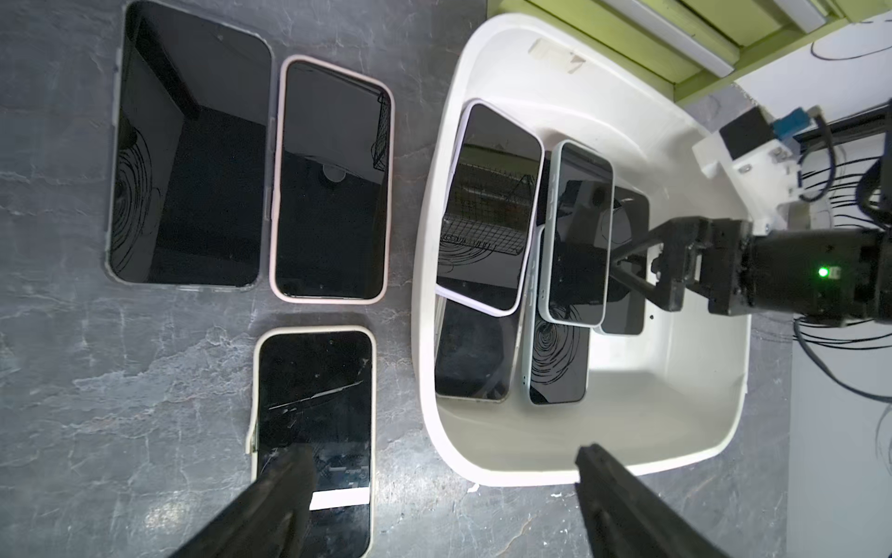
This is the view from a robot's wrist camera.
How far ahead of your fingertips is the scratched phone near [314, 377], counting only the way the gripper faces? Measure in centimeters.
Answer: 9.4
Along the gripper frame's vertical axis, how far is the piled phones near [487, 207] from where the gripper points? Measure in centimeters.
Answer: up 2.9
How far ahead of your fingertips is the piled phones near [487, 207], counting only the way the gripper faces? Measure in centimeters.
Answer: 17.1
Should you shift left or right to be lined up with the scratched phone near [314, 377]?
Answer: left
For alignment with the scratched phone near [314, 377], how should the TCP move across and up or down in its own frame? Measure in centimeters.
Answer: left 8.5, then down 5.7
